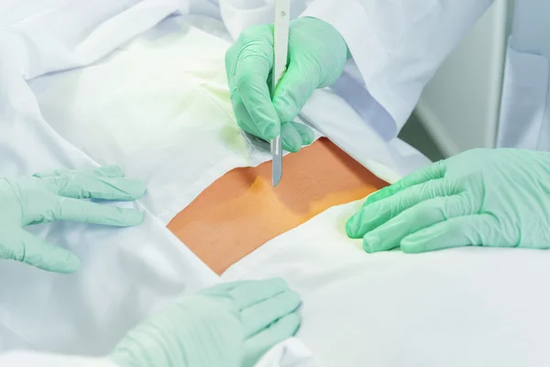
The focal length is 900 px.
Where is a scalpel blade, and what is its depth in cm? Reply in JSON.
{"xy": [276, 161], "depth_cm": 77.1}
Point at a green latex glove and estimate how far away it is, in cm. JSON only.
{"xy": [293, 86], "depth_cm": 79.2}
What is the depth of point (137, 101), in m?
0.816
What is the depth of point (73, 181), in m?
0.729
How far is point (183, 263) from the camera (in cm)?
71.2
